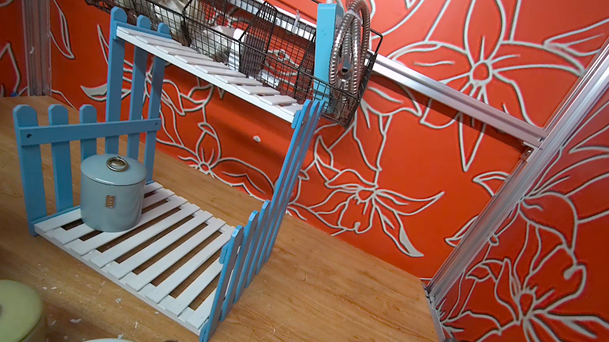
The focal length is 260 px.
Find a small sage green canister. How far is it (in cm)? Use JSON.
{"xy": [113, 176], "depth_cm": 37.3}
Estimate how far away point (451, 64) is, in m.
0.54
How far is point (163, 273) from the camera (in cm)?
39.8
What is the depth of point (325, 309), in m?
0.47
